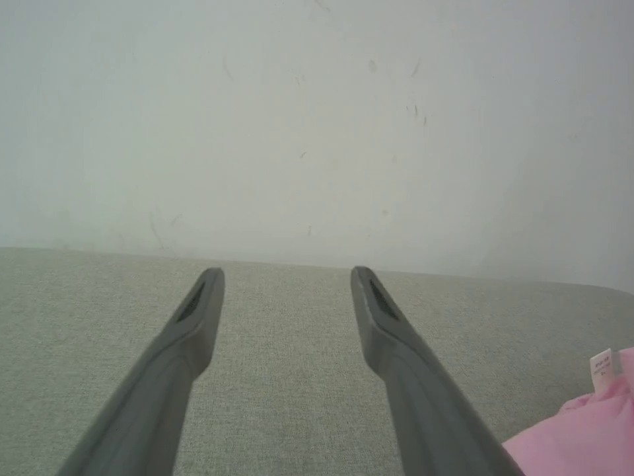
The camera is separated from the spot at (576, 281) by 69 cm.
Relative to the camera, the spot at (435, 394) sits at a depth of 6 cm.
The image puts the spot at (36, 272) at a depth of 34 cm.
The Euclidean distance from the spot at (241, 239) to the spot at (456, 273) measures 42 cm.
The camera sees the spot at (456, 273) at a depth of 65 cm.
